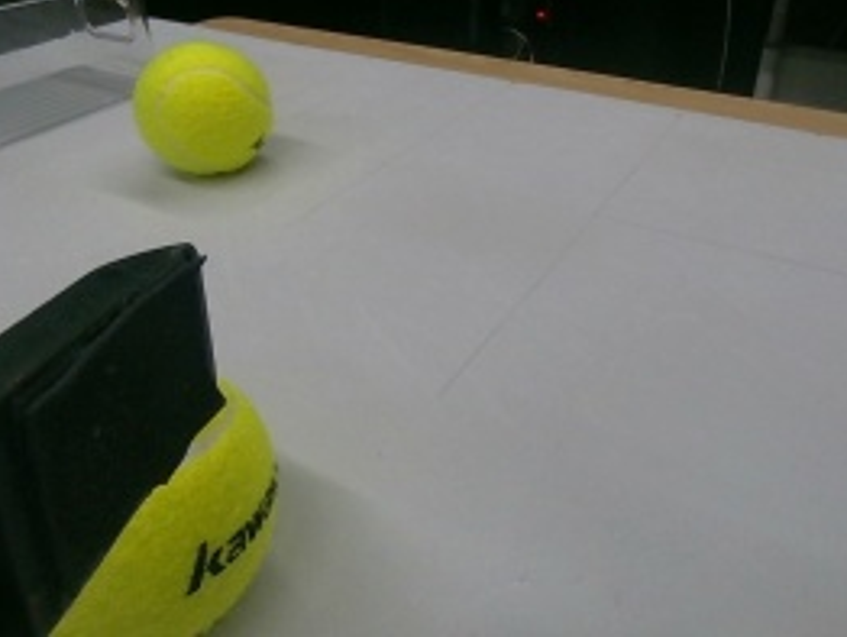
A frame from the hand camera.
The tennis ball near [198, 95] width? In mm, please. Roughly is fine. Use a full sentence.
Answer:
The tennis ball near [198, 95] has a width of 62 millimeters.
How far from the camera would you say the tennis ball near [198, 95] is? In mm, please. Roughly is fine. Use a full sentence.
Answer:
Seen from the camera, the tennis ball near [198, 95] lies at a depth of 328 millimeters.
